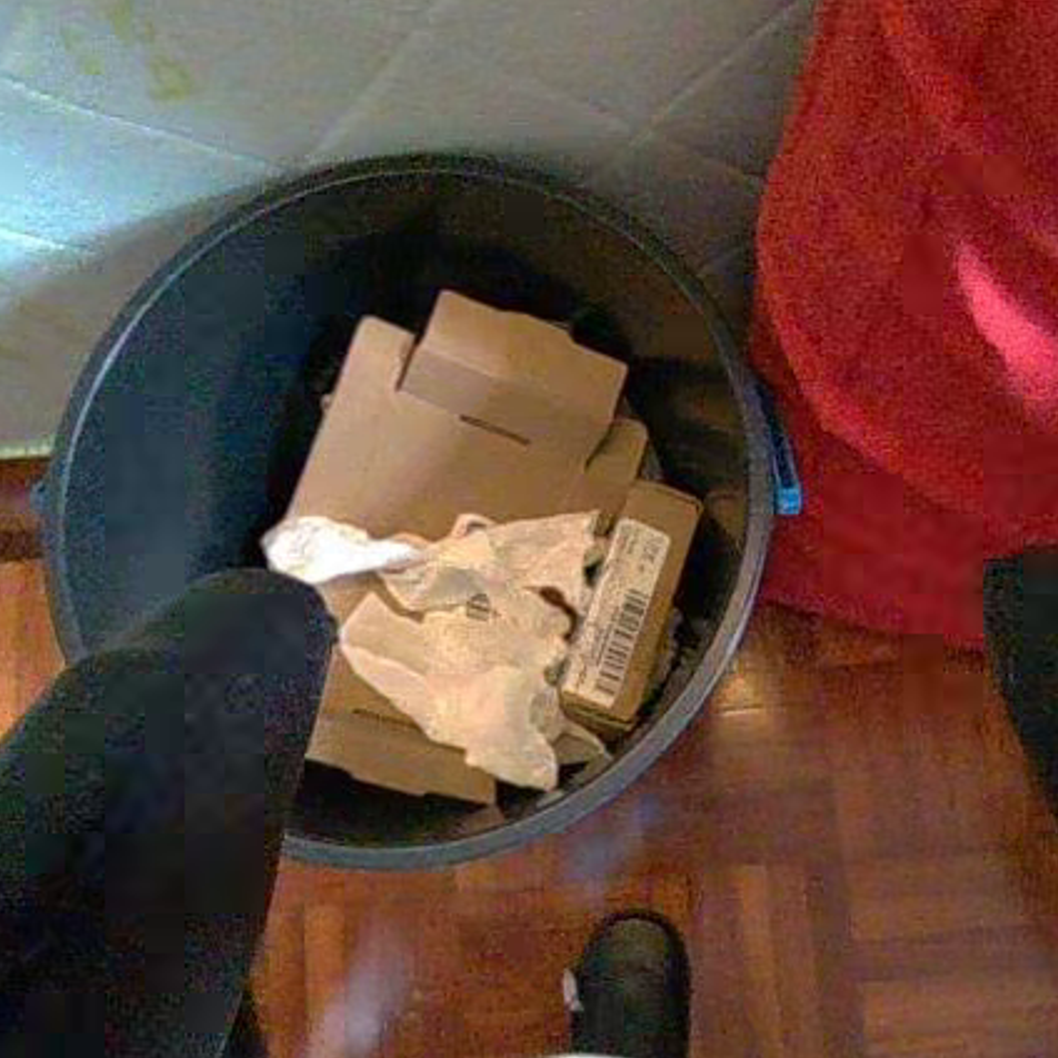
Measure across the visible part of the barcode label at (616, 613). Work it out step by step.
Real size ≈ 9.8 cm
Opposite edges: (586, 699), (648, 528)
Size in the image = √((648 − 586)² + (699 − 528)²) = 182 px
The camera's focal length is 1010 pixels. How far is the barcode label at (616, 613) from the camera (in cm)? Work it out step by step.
Depth = focal length × real size / size in the image = 1010 × 9.8 / 182 = 54.4 cm
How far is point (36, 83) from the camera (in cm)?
39.7
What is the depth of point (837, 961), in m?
0.687
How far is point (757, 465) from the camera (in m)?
0.432
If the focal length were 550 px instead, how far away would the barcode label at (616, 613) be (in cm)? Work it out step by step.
Depth = focal length × real size / size in the image = 550 × 9.8 / 182 = 29.6 cm
